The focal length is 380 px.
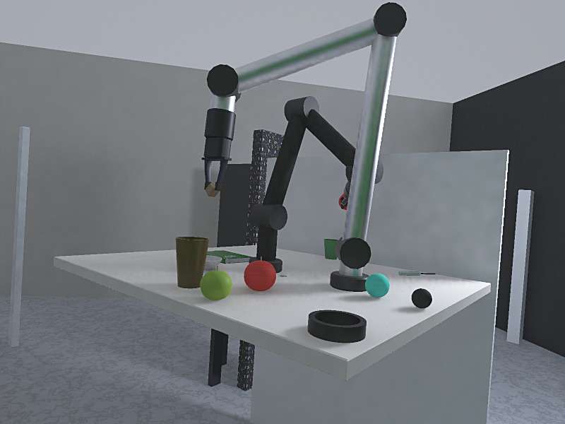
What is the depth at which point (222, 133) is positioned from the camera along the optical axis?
0.966 meters

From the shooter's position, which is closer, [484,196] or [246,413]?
[484,196]

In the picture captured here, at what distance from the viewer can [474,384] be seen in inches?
50.54

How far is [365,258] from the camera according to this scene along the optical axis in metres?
0.962

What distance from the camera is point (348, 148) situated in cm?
116.6

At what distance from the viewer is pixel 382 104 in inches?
38.26

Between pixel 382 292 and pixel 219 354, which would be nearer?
pixel 382 292

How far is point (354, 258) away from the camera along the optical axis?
3.157ft

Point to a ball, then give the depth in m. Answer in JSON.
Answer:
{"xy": [377, 285], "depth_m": 0.886}

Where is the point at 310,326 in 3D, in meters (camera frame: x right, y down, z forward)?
(0.045, 0.184, 0.620)

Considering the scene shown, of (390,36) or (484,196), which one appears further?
(484,196)

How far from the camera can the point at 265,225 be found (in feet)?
3.738

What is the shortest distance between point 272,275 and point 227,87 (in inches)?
18.80

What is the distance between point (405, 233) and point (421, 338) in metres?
0.383

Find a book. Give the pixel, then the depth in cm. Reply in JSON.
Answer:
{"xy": [229, 256], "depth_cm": 130.2}

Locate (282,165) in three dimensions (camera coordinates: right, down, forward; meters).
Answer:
(0.001, -0.142, 1.177)

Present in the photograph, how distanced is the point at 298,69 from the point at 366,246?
1.594ft

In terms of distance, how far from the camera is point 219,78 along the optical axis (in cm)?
95.8

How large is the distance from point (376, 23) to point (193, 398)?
202.9 centimetres
